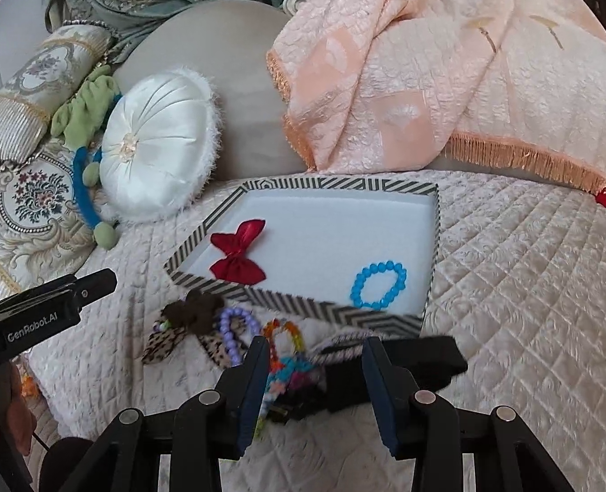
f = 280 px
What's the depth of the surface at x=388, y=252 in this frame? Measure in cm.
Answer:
about 31.7 centimetres
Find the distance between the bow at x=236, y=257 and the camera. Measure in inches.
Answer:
about 13.7 inches
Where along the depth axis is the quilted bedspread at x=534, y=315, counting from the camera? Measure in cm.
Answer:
about 20.2 centimetres
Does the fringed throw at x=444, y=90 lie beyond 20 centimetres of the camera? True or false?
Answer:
true
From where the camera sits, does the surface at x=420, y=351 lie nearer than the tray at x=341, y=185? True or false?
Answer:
true
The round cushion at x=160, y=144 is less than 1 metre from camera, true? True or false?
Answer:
true
